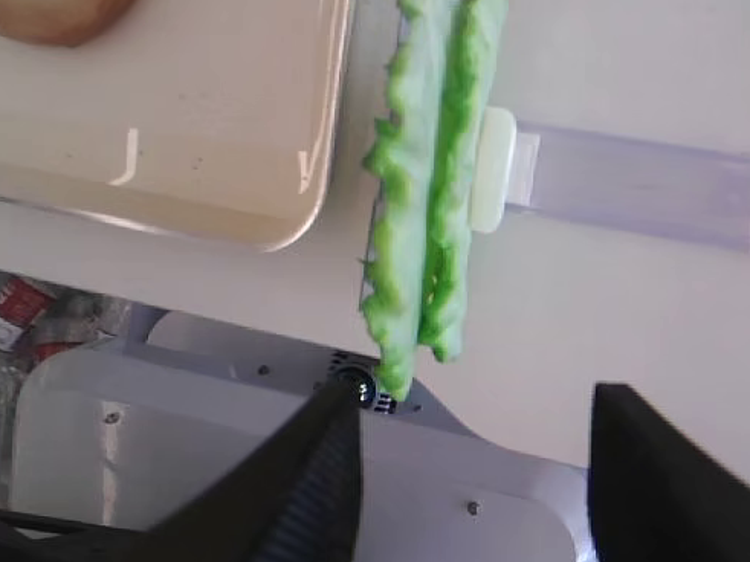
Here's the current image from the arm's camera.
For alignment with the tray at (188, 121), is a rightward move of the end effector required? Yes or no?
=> no
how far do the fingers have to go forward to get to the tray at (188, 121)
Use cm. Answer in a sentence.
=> The forward offset of the tray at (188, 121) from the gripper's fingertips along the approach axis is 20.3 cm.
